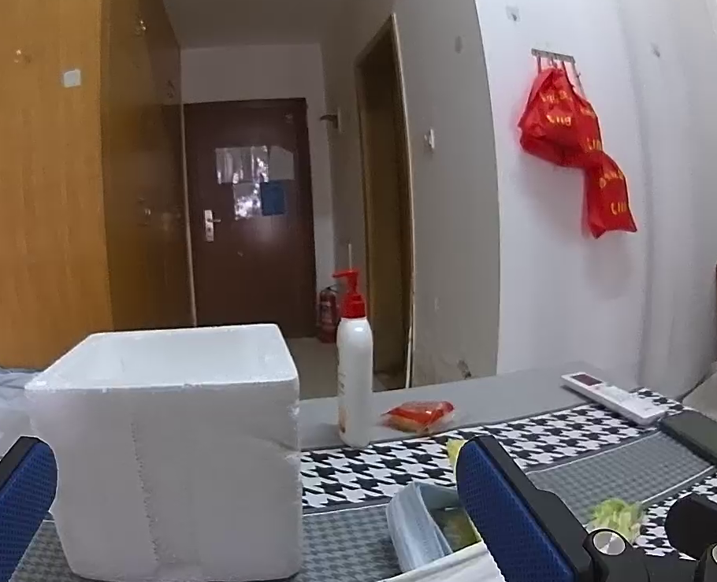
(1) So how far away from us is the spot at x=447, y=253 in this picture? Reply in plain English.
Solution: It's about 1.99 m away.
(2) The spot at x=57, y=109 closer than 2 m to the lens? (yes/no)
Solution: Yes
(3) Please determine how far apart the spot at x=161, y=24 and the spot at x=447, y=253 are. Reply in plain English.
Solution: Estimated: 2.29 m.
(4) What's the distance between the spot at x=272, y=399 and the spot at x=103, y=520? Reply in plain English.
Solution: roughly 0.15 m
